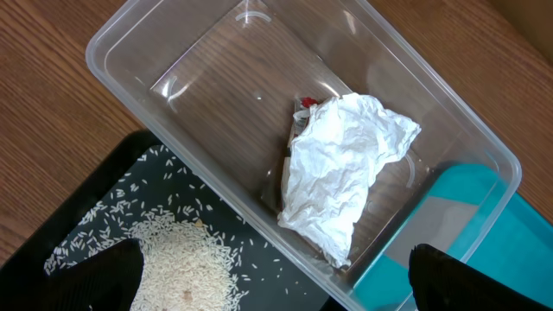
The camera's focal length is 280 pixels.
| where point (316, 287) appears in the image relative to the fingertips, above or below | below |
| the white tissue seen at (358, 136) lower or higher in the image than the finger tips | higher |
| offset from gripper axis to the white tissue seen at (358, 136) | right 80 mm / down 32 mm |
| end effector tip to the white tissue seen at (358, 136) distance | 205 mm |
